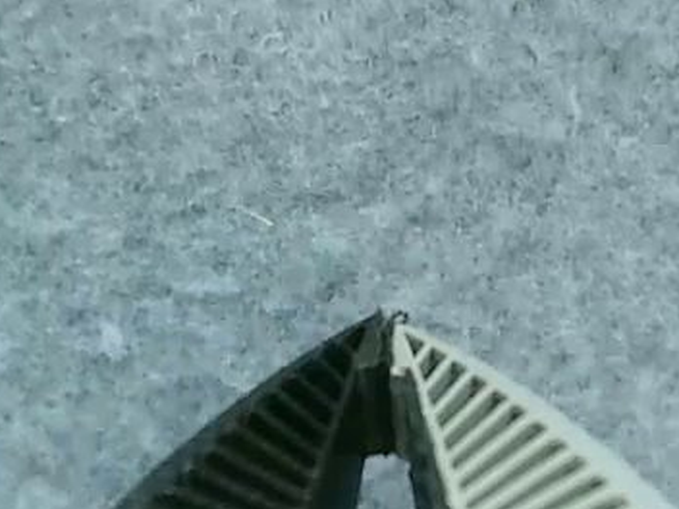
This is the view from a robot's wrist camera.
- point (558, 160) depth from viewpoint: 13.5cm
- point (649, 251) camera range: 13.2cm
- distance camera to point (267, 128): 14.6cm
